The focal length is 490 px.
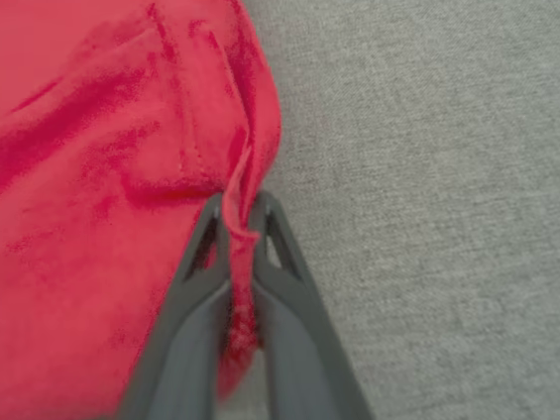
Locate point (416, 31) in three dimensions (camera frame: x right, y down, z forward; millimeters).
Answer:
(50, -66, 182)

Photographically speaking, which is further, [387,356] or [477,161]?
[477,161]

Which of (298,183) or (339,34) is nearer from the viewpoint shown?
(298,183)

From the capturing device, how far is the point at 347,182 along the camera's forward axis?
14.7 centimetres

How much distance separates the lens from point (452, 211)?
140 mm

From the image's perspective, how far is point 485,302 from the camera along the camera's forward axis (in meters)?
0.13

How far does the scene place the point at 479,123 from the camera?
15.6cm

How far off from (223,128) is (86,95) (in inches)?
2.01

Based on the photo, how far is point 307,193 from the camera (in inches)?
5.74

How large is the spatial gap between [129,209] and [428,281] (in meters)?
0.08

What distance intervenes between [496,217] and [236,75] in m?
0.08

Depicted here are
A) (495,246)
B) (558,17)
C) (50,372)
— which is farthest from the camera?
(558,17)

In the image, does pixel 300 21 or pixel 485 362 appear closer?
pixel 485 362

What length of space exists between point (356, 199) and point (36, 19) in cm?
16.8

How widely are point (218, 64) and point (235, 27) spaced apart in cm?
2.1

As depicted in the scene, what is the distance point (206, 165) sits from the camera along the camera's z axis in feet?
0.40

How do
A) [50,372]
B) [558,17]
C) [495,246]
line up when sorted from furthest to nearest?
[558,17] → [495,246] → [50,372]

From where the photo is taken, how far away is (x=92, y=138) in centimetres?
13.8

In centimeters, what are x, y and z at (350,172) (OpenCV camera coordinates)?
(2.1, -1.1, 14.9)

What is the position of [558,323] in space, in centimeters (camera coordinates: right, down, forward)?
(6.4, 2.6, 12.2)

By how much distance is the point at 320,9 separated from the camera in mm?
197

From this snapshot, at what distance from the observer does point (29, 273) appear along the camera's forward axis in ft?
0.41

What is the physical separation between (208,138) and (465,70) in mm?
98
